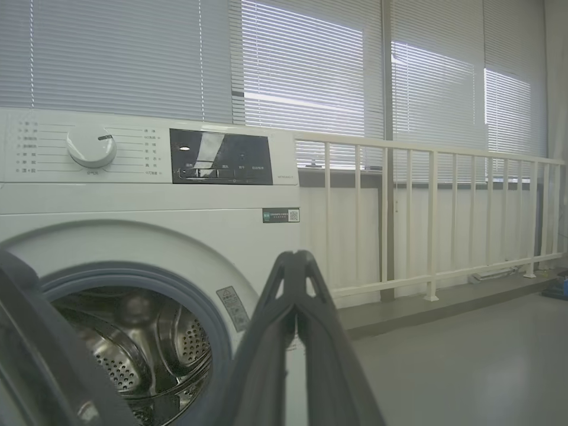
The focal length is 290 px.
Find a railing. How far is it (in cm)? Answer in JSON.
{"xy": [520, 220], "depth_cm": 184.1}
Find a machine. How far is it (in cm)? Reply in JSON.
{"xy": [136, 206], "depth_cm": 39.1}
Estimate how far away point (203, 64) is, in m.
1.251
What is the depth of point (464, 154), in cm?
159.8
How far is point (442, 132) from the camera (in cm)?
172.3
